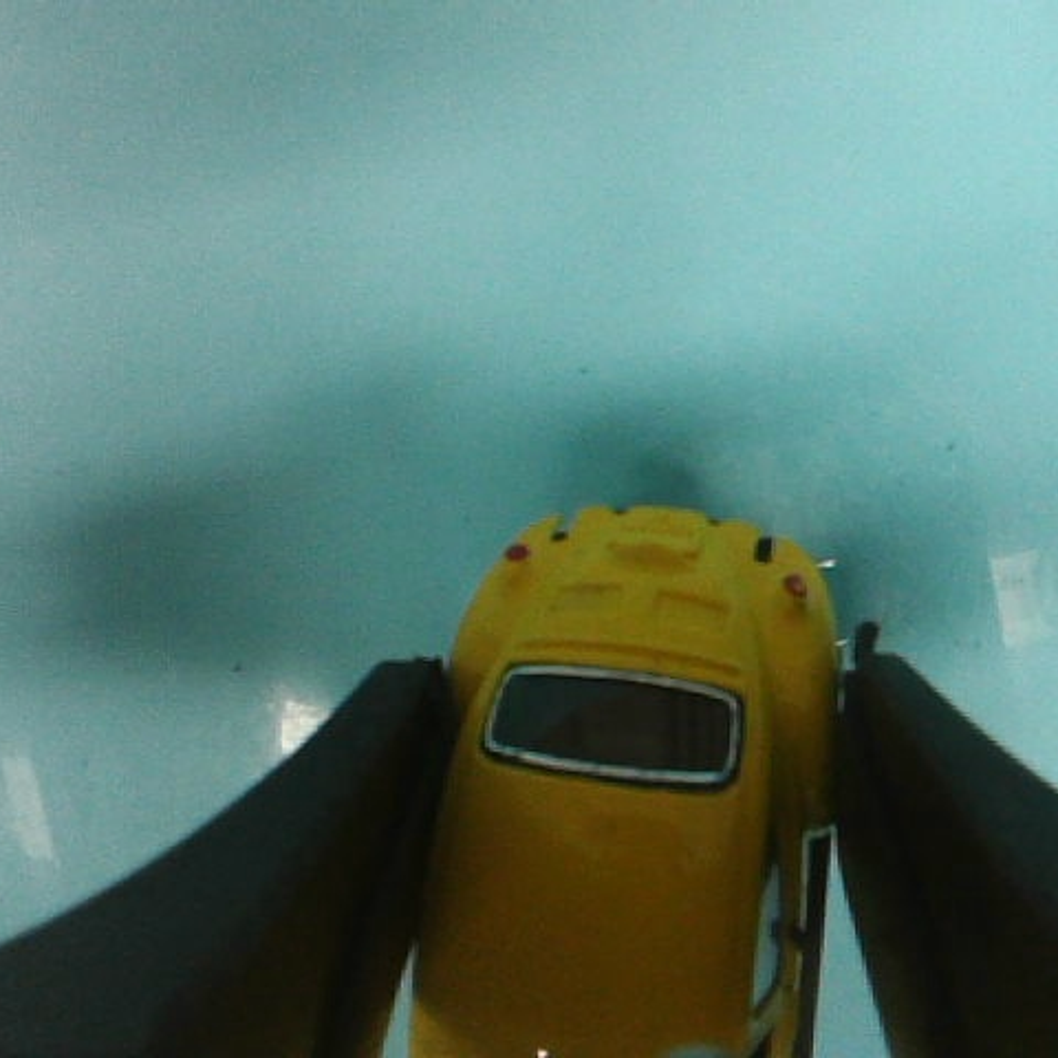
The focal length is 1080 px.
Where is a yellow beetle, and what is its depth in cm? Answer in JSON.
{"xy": [627, 891], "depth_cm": 9.7}
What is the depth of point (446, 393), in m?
0.159
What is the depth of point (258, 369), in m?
0.156
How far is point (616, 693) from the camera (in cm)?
10.4
